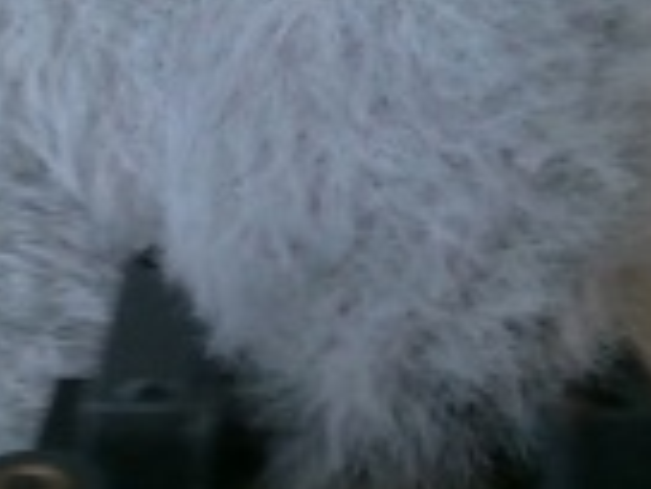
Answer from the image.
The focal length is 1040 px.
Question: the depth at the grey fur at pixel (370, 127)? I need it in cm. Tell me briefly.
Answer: About 8.4cm.

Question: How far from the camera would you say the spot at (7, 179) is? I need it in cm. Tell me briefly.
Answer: 9.6cm.

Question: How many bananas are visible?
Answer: None.

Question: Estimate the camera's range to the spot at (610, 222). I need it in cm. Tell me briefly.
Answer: 8.2cm or so.

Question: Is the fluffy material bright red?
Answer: No, it's a pale grey.

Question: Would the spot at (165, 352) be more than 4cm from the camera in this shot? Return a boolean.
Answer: true

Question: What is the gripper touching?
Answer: It appears to be up against fluffy, fur-like material, though whether it's gripping it isn't clear.

